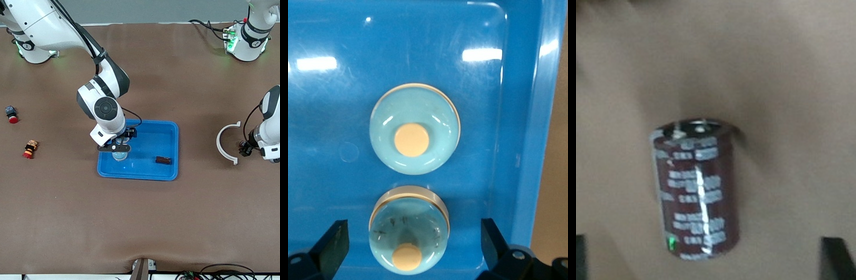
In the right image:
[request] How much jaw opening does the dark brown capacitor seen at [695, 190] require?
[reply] 0.028 m
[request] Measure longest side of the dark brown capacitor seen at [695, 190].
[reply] 0.052 m
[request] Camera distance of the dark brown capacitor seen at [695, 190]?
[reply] 0.174 m
